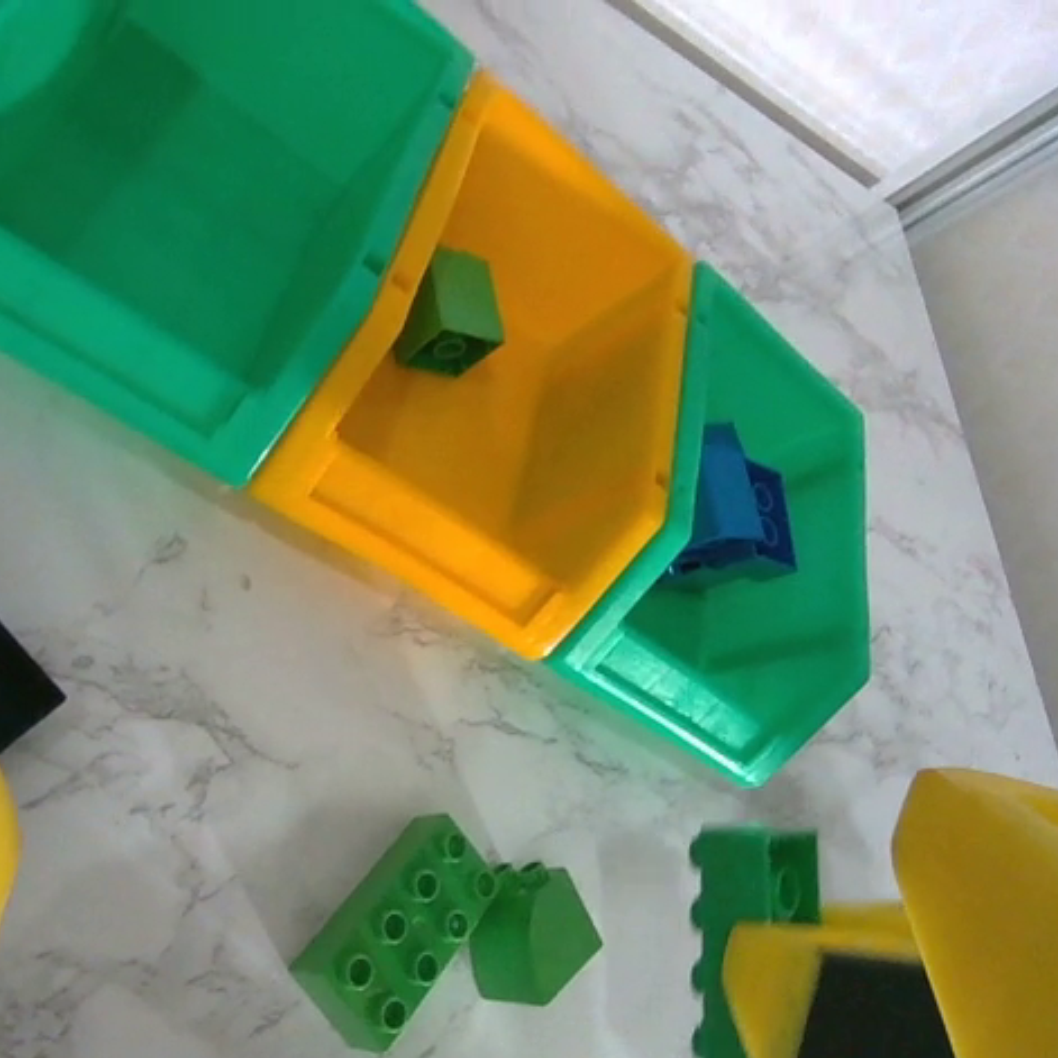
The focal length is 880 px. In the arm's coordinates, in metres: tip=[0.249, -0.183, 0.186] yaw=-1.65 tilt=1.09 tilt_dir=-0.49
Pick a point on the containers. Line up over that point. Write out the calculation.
Containers: pixel (405, 529)
Spot straight below the gripper: (37, 875)
Error right in the image ≈ 0.081 m
Error up in the image ≈ 0.107 m
Image right, in the arm's axes = (cos(yaw), sin(yaw)) = (cos(-1.65), sin(-1.65)) = (-0.079, -0.997)
Image up, in the arm's axes = (-sin(yaw), cos(yaw)) = (0.997, -0.079)
Move = error right · image right + error up · image up = 0.081 · (-0.079, -0.997) + 0.107 · (0.997, -0.079) = (0.100, -0.089) m
New position = tip + move = (0.249, -0.183) + (0.100, -0.089) = (0.349, -0.272) m
Length of the move = √(0.100² + (-0.089)²) = 0.134 m
Lined up to begin with (within 0.02 m)? 0.134 ≥ 0.02, so no
